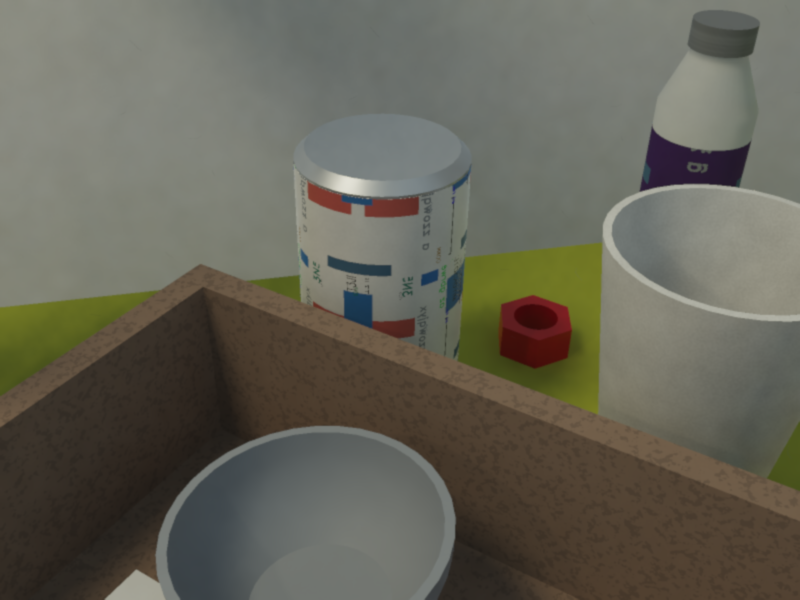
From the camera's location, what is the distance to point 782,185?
2.931 feet

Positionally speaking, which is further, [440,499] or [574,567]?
[574,567]

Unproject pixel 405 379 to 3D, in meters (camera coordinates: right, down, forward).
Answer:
(0.002, 0.027, 0.300)

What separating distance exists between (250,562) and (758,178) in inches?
29.44

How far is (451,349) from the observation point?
36.2 centimetres

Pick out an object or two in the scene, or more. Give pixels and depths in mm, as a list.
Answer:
- can (385,225): 310 mm
- cup (694,347): 279 mm

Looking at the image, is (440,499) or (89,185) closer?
(440,499)

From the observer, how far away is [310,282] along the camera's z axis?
1.117 ft

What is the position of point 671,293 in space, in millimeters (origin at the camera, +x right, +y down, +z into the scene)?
(84, -2, 276)

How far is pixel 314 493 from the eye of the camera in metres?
0.296

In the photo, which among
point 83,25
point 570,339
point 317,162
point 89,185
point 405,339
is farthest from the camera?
point 89,185

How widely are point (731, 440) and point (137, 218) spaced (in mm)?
577

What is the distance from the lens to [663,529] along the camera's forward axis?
0.893ft

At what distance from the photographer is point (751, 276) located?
343 millimetres

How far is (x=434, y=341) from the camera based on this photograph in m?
0.348

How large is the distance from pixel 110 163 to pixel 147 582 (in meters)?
0.512

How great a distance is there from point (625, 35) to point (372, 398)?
557mm

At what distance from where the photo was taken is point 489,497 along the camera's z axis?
1.007 feet
